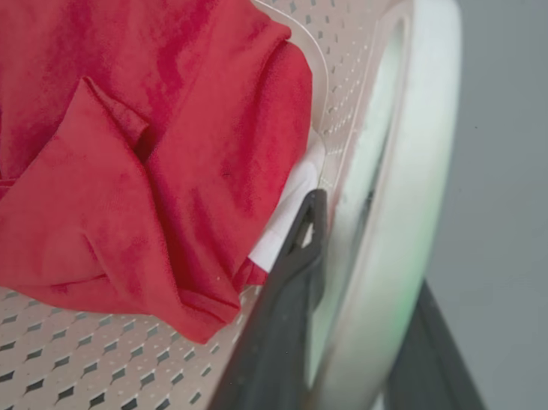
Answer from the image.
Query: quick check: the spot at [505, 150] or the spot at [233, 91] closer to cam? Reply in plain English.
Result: The spot at [233, 91] is the nearer one.
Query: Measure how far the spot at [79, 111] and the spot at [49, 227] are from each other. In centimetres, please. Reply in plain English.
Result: Close to 6.0 cm.
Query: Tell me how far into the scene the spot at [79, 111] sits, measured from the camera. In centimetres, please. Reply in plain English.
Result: Roughly 20.1 cm.
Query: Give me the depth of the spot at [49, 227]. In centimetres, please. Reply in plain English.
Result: Approximately 20.7 cm.
